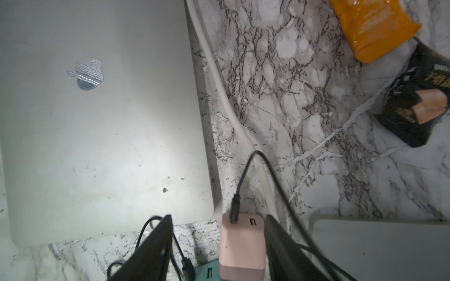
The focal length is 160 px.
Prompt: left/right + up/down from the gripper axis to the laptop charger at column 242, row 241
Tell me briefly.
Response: The gripper should go 19 mm right and 44 mm down.

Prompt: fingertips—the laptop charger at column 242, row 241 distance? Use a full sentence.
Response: The laptop charger at column 242, row 241 lies roughly 51 mm from the fingertips.

